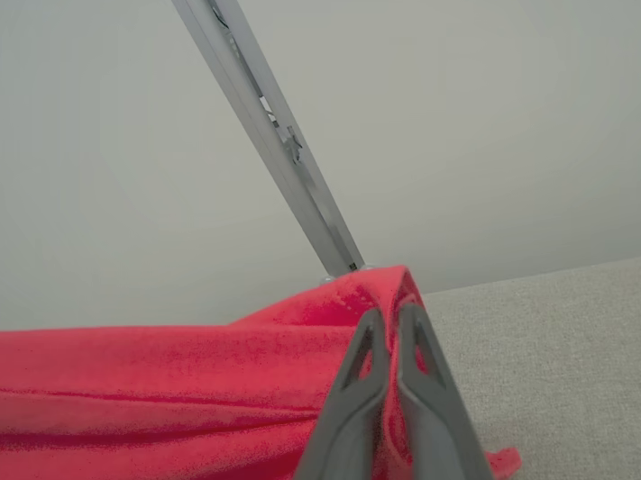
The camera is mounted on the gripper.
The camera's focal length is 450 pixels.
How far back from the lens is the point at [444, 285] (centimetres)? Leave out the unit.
74.8
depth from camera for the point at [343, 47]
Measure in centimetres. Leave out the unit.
57.6
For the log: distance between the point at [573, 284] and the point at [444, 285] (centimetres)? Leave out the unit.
36.0
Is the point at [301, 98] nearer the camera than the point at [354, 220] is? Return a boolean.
true
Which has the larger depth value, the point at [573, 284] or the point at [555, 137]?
point at [555, 137]
